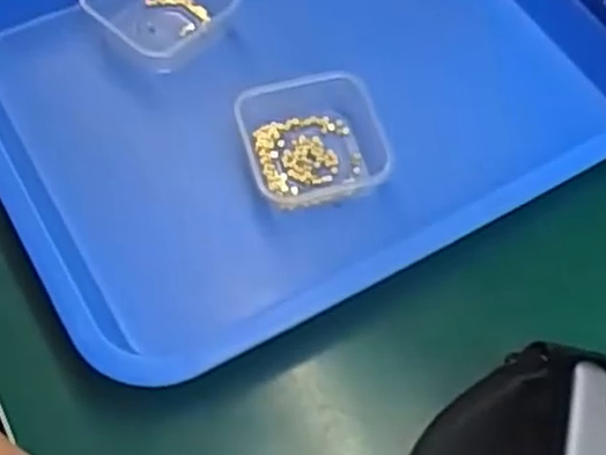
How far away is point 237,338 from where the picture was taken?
42.3 centimetres

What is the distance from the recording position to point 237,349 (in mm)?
418

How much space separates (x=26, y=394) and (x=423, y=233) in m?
0.226

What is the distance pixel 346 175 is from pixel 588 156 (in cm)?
14.1

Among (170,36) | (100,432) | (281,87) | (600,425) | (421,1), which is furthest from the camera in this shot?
(421,1)

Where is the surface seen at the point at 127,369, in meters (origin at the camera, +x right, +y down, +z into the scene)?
(-0.084, 0.069, 0.411)

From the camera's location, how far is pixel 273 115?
20.26 inches

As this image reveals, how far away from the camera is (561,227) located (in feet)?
2.043

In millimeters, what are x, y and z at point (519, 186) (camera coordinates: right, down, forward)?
(122, -23, 473)

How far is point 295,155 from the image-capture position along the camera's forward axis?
507 millimetres

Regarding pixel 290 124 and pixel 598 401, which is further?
pixel 290 124

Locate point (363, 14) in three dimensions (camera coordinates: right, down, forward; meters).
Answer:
(0.047, -0.163, 0.646)

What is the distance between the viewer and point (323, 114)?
0.518 metres

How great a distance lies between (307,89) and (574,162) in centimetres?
16.2

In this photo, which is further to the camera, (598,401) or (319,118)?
(319,118)

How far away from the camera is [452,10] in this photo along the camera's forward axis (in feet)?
2.077

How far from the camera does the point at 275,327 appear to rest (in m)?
0.427

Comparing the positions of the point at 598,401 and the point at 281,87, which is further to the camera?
the point at 281,87

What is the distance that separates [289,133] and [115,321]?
6.12 inches

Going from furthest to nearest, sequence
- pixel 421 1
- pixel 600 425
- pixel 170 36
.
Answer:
pixel 421 1 > pixel 170 36 > pixel 600 425

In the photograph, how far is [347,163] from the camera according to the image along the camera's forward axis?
0.506 meters

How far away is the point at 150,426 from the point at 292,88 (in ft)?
0.684
